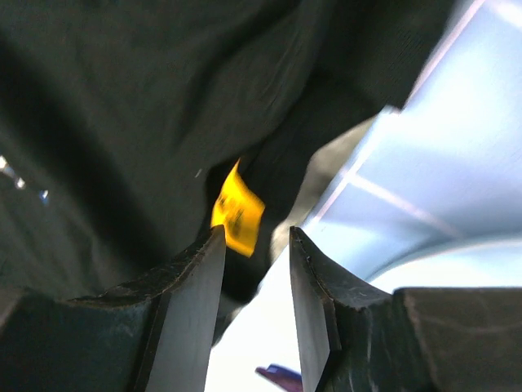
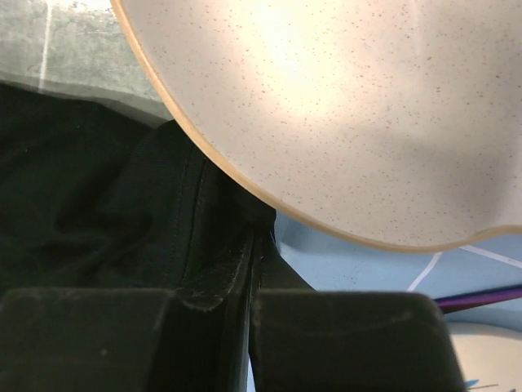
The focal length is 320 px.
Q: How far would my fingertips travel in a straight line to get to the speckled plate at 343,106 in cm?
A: About 7.1 centimeters straight-line.
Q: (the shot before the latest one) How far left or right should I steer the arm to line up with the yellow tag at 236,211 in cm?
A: That's 0.9 centimeters left.
